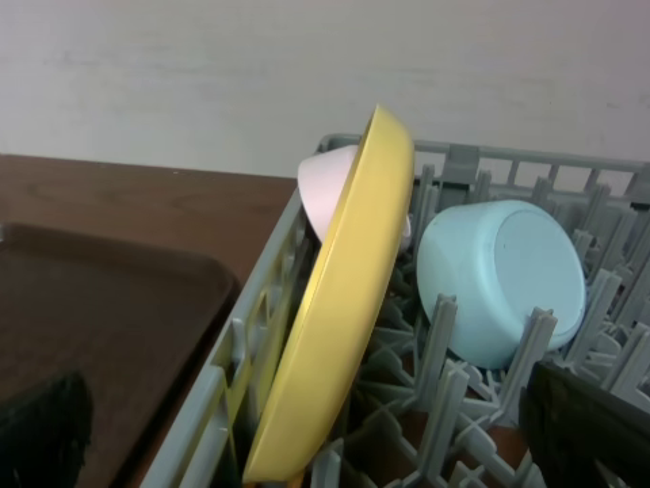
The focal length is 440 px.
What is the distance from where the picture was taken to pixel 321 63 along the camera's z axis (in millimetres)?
535

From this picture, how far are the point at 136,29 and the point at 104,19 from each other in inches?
1.62

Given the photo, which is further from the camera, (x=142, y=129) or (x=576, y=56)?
(x=142, y=129)

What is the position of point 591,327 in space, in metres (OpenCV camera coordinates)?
(0.179, 0.056, 0.306)

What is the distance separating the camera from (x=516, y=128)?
55.7 centimetres

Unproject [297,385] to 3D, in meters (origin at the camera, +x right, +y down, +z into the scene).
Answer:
(-0.009, 0.046, 0.143)

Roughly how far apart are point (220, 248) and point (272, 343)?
20.4cm

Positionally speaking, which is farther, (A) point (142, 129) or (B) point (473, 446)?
(A) point (142, 129)

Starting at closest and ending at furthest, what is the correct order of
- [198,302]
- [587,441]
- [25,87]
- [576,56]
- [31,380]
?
[587,441] → [31,380] → [198,302] → [576,56] → [25,87]

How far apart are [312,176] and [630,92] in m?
0.429

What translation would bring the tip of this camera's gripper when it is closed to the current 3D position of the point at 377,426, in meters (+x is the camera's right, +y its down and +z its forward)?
(0.037, 0.075, 0.172)

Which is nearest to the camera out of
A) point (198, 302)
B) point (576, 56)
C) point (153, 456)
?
point (153, 456)

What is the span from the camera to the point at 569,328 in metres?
0.282

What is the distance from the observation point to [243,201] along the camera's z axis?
54.9 cm

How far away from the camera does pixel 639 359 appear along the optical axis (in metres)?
0.247

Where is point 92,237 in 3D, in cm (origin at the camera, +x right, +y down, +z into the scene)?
(-23.7, -0.6, 43.3)

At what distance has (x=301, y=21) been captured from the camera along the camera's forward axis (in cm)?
51.3

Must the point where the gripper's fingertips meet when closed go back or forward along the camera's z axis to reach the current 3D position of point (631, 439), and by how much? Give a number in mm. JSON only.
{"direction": "back", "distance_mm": 26}

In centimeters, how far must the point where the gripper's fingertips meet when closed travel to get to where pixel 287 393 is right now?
5.1

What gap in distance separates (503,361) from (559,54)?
400 millimetres

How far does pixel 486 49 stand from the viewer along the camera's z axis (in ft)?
1.691

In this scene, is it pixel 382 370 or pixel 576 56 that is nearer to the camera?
pixel 382 370

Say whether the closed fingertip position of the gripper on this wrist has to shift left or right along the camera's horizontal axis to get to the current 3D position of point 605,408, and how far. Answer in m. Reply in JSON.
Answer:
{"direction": "right", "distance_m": 0.052}

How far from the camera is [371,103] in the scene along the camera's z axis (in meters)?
0.554

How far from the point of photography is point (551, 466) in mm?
88

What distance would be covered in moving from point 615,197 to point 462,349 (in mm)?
305

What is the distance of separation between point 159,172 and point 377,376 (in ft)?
1.480
